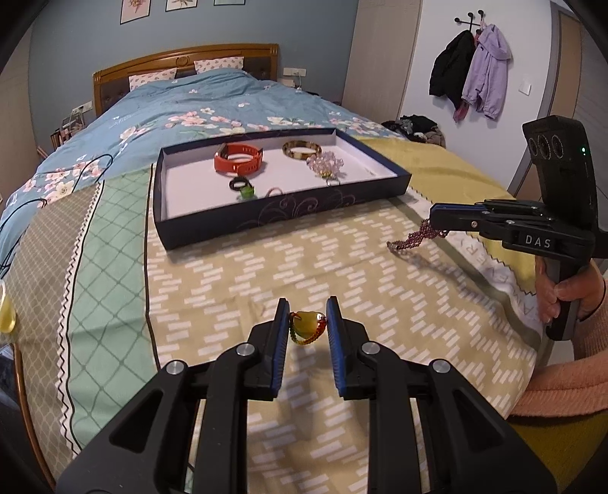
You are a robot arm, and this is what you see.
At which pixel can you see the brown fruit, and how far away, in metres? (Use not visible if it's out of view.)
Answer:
not visible
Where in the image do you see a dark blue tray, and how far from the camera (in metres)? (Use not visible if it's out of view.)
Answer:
x=281, y=215, 0.220 m
